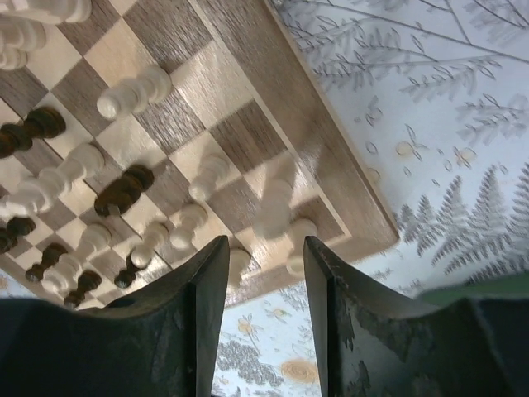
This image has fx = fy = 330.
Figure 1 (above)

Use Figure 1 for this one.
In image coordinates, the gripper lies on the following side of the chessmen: right.
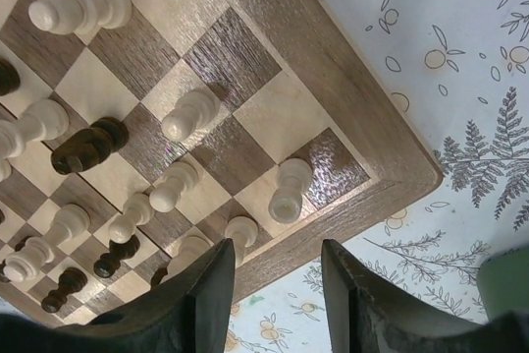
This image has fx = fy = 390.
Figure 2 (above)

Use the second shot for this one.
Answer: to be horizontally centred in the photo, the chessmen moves right.
